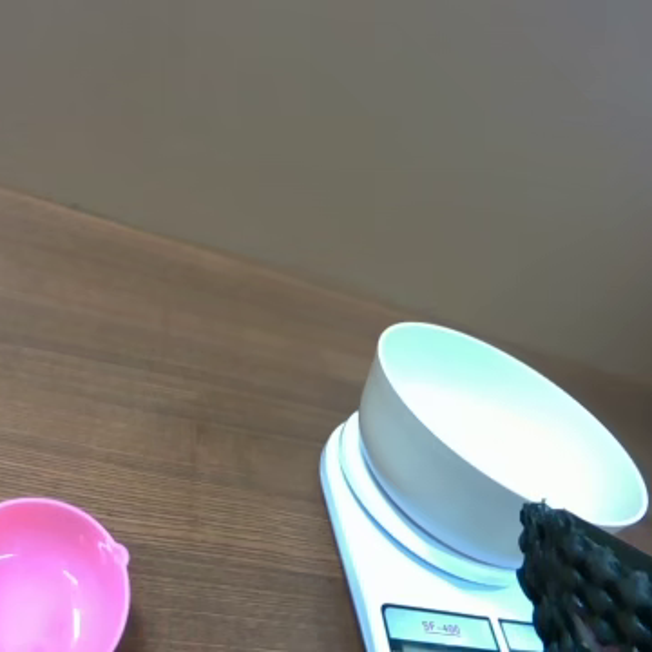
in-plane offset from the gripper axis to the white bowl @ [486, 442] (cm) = 16 to the right, then 18 down
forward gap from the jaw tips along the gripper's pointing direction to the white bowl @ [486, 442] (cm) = 26
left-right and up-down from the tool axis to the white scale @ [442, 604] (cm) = 9 to the right, then 19 down
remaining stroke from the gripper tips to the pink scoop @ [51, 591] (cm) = 10
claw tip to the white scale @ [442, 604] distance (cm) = 26
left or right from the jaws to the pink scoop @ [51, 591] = left
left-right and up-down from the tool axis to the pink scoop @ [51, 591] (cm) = 9 to the left, then 13 down
